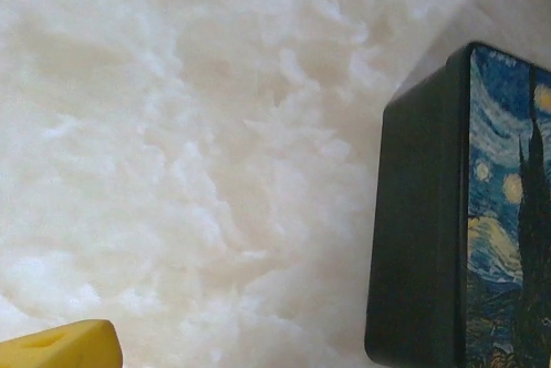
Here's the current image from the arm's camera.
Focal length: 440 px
Query: Sideways adjustment for the Starry Night box near x=534, y=204 (cm)?
Result: right by 10.4
Query: How far away does the Starry Night box near x=534, y=204 sit from the point where this was shot (cm)? Just the number.
Result: 22.6
